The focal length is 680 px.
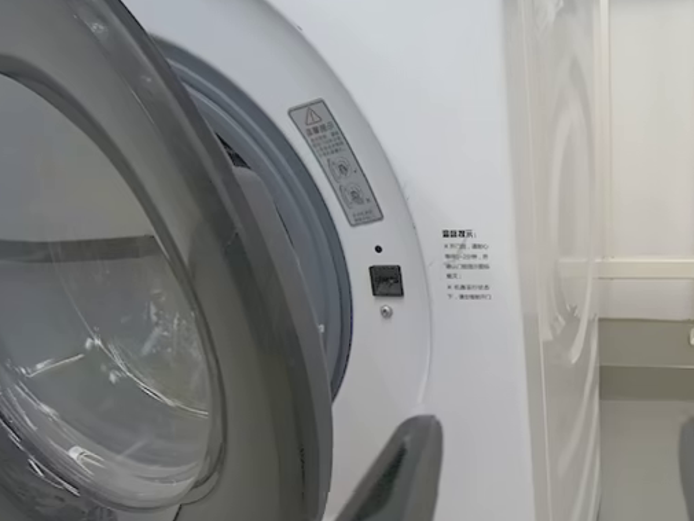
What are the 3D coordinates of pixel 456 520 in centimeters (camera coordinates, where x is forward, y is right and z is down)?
(49.7, 7.8, 19.9)

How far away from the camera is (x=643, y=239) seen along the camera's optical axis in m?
1.406

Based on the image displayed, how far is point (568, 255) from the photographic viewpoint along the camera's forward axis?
604 millimetres

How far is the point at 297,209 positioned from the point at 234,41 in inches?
4.28

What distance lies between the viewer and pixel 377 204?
18.88 inches

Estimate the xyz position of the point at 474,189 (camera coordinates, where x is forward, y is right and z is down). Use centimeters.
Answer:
(42.8, 7.8, -4.5)

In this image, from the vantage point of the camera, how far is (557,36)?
53.6cm

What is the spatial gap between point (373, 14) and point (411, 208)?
112mm

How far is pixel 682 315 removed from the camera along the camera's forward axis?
1.405m

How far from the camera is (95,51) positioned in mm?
365

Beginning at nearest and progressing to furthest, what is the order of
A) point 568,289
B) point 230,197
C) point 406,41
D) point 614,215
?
point 230,197
point 406,41
point 568,289
point 614,215

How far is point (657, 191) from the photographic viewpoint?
1.374 meters

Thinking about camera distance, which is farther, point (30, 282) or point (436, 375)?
point (30, 282)

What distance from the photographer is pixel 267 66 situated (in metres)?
0.487

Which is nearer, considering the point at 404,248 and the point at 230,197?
the point at 230,197

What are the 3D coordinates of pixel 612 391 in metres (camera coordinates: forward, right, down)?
(1.262, 0.517, 0.252)

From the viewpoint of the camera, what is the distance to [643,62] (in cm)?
134.3

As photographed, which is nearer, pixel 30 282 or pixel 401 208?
pixel 401 208

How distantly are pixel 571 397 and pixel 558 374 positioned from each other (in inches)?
3.21

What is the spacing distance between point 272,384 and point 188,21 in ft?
0.836

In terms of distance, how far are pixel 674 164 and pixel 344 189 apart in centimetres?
110.4

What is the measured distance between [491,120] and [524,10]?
0.076 metres

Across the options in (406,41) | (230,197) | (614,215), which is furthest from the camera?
(614,215)
